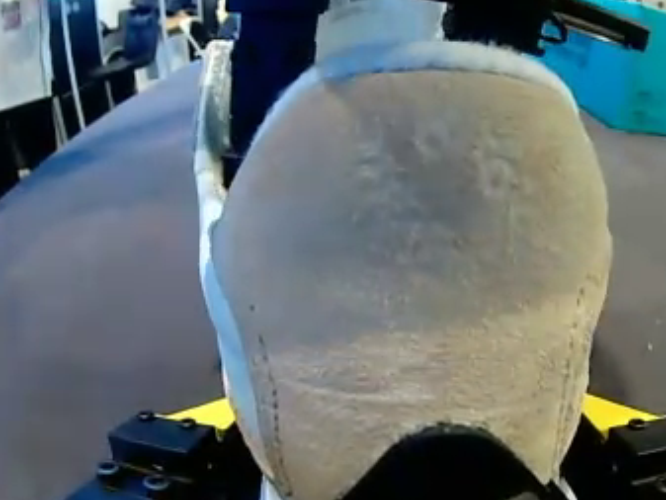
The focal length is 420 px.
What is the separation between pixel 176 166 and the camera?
1.079 ft

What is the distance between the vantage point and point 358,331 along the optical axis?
59 millimetres

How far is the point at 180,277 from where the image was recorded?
20.6 cm

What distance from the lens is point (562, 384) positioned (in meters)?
0.061

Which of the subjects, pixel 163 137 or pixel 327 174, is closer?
pixel 327 174

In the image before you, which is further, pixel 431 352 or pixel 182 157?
pixel 182 157

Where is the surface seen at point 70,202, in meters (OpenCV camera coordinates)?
(-0.227, -0.038, 0.302)

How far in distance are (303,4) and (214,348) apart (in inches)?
5.20

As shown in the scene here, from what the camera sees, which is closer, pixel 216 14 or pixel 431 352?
pixel 431 352

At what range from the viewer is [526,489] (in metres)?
0.056

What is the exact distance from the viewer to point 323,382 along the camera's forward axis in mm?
62

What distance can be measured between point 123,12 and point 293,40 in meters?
5.023

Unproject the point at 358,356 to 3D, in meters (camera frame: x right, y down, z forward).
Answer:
(0.003, 0.016, 0.060)

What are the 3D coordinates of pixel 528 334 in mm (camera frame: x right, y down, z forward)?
(29, 13, 57)

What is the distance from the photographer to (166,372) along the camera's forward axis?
0.156m

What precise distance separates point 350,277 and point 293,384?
0.81 inches

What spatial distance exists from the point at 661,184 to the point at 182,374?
13.38 inches

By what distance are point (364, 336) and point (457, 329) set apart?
0.013 m

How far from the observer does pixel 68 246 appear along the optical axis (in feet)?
0.806

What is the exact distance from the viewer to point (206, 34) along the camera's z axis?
12.990 feet

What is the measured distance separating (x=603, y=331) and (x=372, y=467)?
0.139 metres

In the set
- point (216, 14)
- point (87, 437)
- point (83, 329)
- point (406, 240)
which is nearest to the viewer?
point (406, 240)

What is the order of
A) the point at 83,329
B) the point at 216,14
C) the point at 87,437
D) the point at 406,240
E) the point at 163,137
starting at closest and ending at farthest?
the point at 406,240
the point at 87,437
the point at 83,329
the point at 163,137
the point at 216,14
